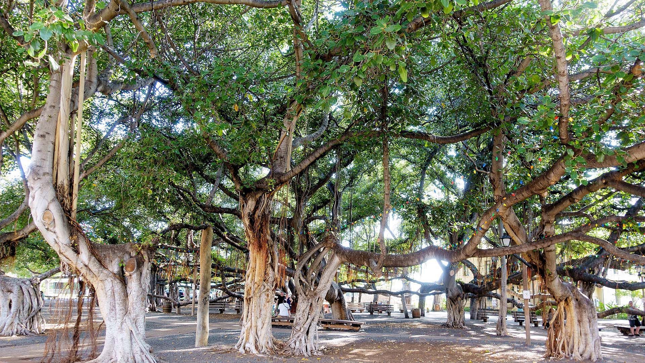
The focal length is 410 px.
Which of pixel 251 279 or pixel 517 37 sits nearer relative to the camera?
pixel 517 37

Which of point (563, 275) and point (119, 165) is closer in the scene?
point (119, 165)

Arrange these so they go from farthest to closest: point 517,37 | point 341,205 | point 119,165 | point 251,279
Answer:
point 341,205 → point 119,165 → point 251,279 → point 517,37

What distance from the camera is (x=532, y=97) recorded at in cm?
687

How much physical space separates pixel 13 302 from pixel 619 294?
27.3 meters

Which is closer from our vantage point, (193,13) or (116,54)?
(116,54)

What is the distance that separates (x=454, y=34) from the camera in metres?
5.13

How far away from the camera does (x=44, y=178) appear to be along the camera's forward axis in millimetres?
4996

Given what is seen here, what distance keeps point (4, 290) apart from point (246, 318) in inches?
277

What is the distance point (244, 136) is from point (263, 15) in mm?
3301

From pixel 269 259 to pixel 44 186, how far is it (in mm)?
3707

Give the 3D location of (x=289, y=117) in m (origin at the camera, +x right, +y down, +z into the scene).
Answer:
(-0.57, -1.09, 7.03)

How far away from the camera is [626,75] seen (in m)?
4.11

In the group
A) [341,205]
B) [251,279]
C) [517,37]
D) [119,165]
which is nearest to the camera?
[517,37]

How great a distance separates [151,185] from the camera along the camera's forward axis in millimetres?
7133

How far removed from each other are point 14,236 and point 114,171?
237 cm

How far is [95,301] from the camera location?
592 cm

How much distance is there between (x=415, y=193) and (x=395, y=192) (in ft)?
2.32

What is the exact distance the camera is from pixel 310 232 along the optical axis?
1041 cm

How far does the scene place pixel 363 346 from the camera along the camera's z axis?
28.2ft

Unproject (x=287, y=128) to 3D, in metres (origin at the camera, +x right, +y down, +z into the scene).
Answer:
(-0.59, -0.89, 6.95)

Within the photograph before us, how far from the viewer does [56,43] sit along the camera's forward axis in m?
5.14

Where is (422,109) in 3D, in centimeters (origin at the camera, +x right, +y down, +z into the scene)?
(216, -157, 891)
